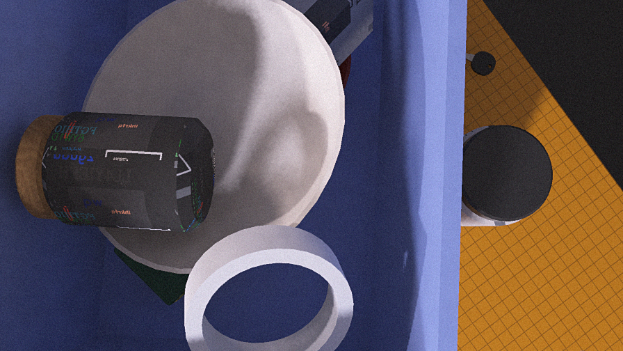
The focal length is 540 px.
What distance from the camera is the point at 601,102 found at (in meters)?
1.367

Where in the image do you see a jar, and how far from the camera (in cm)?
(117, 170), 28.9 cm

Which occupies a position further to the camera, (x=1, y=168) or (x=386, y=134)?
(x=386, y=134)

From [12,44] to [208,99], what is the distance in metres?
0.121

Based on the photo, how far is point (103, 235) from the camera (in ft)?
1.563

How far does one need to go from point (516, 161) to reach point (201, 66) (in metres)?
0.236

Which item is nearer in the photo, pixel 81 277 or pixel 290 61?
pixel 290 61

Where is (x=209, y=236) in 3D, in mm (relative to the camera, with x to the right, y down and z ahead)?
(-64, 38, 342)

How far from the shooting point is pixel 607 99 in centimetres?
136.9

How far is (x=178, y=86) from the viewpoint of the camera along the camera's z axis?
385 millimetres

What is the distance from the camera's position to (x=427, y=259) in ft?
1.004

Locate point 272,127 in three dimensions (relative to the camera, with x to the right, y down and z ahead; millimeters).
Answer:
(-25, -32, 356)

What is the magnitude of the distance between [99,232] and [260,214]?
0.200 metres

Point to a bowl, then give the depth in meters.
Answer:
[245, 106], 0.366 meters

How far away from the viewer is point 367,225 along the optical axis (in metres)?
0.497

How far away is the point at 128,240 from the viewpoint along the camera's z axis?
34.0 cm

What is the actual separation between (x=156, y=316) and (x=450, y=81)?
33.4 centimetres

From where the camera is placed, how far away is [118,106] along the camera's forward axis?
1.243ft

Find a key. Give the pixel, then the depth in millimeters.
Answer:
(481, 63), 517 millimeters

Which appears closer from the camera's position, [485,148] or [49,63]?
[49,63]
